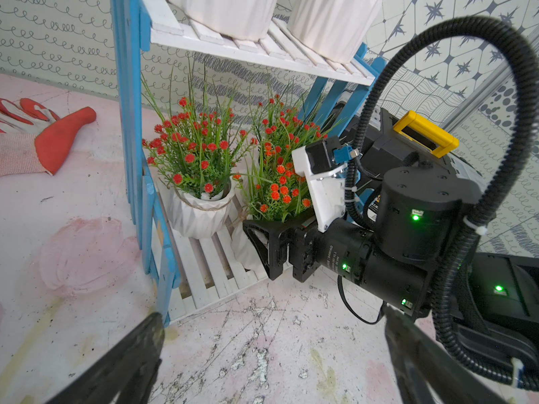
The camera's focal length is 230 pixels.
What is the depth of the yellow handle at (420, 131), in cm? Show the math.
Actual span: about 12.6 cm
Edge pixels: (400, 118), (451, 150)
Span in pixels = sqrt((451 - 400)^2 + (150 - 118)^2) = 60 px
Distance from the camera = focal length * actual span / span in pixels = 230 * 12.6 / 60 = 48.3 cm
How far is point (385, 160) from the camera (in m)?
0.468
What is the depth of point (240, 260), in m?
0.358
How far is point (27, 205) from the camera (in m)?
0.305
